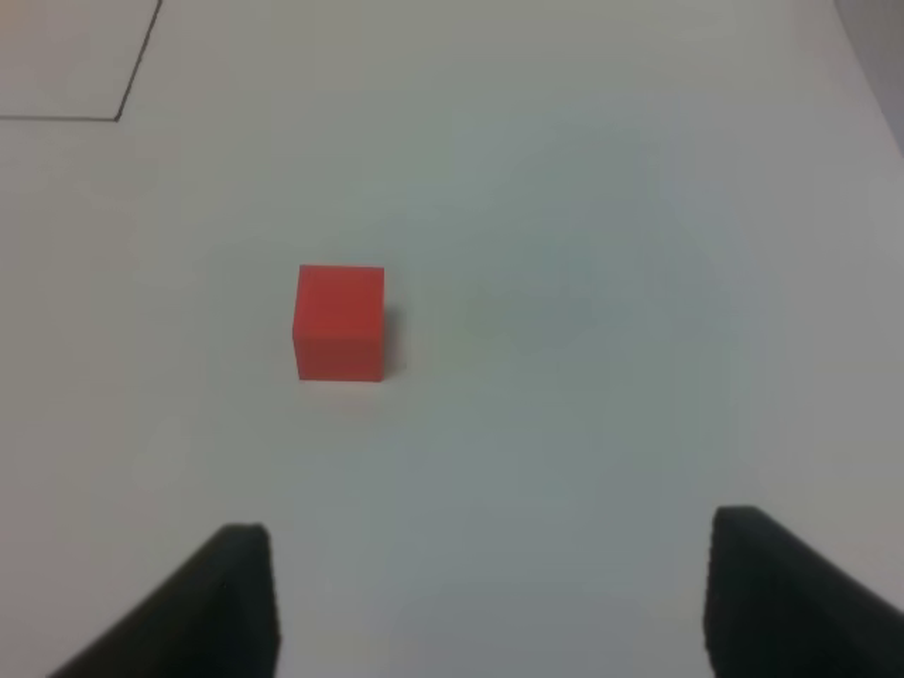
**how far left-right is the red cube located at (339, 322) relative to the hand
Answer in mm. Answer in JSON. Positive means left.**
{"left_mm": 46}

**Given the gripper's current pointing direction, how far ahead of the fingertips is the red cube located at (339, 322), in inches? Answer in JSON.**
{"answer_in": 10.3}

